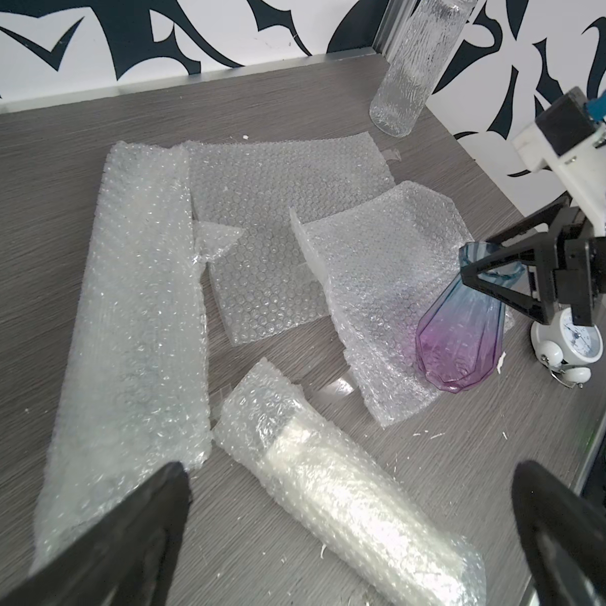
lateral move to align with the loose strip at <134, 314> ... left: 6.0 inches
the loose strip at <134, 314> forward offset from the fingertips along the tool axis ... 5.9 inches
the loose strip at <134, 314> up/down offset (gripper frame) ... down: 1.4 inches
